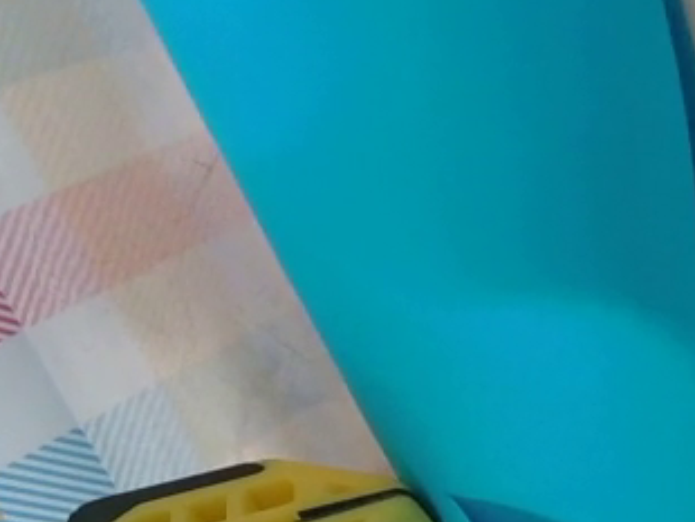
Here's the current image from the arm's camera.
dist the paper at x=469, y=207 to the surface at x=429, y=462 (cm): 6.1
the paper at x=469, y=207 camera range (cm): 10.4
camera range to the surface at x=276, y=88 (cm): 13.1
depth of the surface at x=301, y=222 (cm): 14.6
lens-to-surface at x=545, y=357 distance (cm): 10.5
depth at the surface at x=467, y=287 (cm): 11.2
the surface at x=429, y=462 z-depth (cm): 14.9
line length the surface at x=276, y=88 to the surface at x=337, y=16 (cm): 2.4
